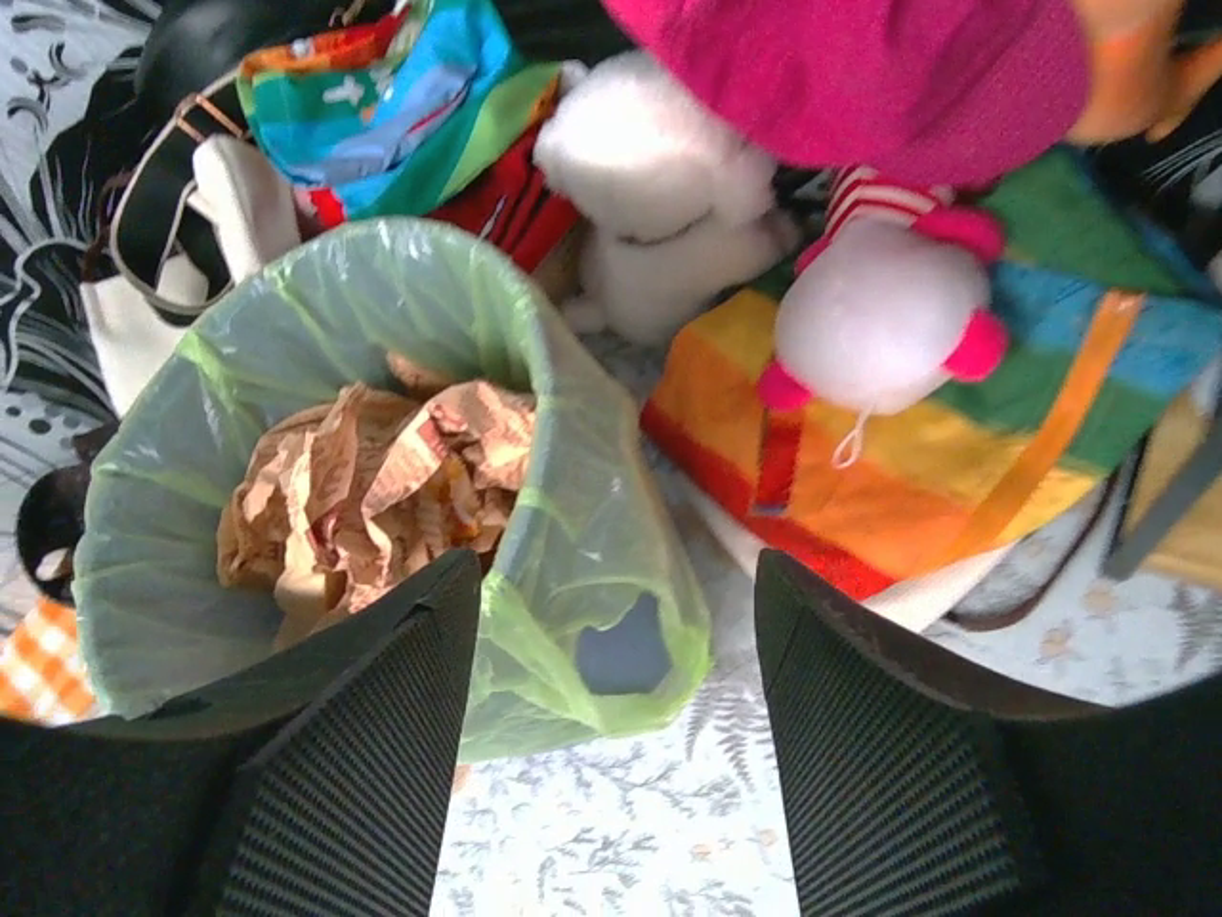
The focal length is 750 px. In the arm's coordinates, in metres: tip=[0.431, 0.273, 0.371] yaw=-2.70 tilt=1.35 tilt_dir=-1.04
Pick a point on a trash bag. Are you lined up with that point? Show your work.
Trash bag: at (592, 591)
Going straight down, the gripper lands at: (845, 739)
Gap right in the picture ≈ -0.062 m
Gap up in the picture ≈ 0.036 m
Picture right, in the arm's axes = (cos(yaw), sin(yaw)) = (cos(-2.70), sin(-2.70)) = (-0.904, -0.427)
Picture up, in the arm's axes = (-sin(yaw), cos(yaw)) = (0.427, -0.904)
Move = gap right × picture right + gap up × picture up = -0.062 × (-0.904, -0.427) + 0.036 × (0.427, -0.904) = (0.071, -0.006) m
Target = tip + move = (0.431, 0.273) + (0.071, -0.006) = (0.502, 0.267) m
Length of the move = √(0.071² + (-0.006)²) = 0.071 m
Lined up (within 0.02 m)? 0.071 ≥ 0.02, so no
